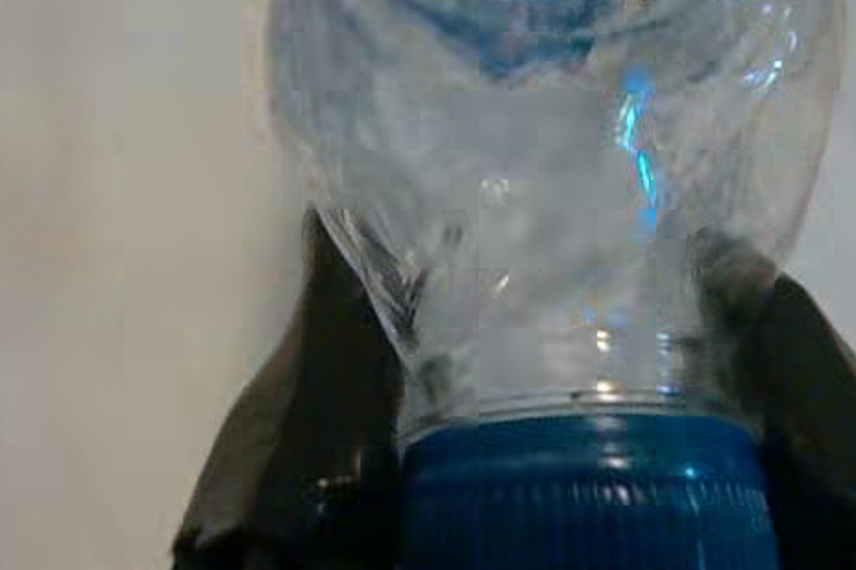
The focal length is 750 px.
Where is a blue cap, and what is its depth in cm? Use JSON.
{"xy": [649, 530], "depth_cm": 5.7}
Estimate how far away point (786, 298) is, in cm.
7.5
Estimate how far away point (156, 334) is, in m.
0.179
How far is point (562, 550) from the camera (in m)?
0.056
